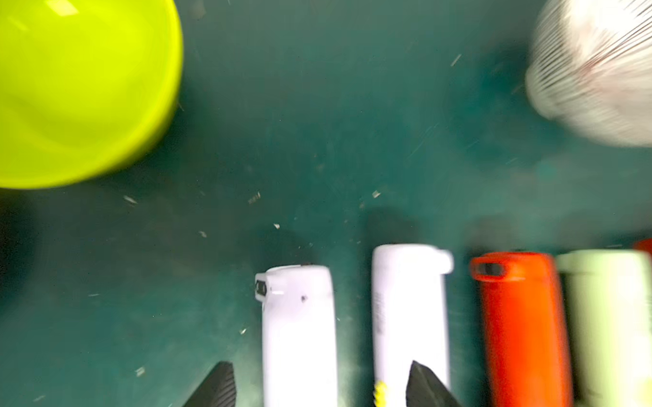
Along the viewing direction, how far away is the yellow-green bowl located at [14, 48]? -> 15 cm
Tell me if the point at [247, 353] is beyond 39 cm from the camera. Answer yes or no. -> no
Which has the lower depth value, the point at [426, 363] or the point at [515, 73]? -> the point at [426, 363]
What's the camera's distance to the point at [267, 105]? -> 19 cm
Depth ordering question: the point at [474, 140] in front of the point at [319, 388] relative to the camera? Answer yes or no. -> no
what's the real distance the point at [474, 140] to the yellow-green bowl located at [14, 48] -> 26 cm
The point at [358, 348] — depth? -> 19 cm
